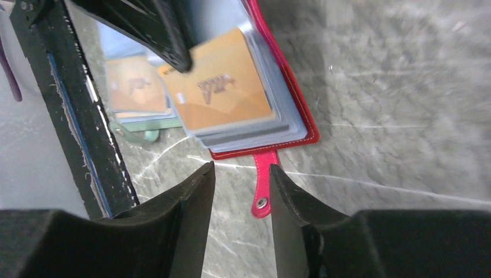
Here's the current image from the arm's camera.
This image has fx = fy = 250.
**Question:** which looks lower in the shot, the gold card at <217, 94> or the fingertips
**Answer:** the fingertips

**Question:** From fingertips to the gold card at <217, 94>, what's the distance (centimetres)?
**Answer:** 5.4

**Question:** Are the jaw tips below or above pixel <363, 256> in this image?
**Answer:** above

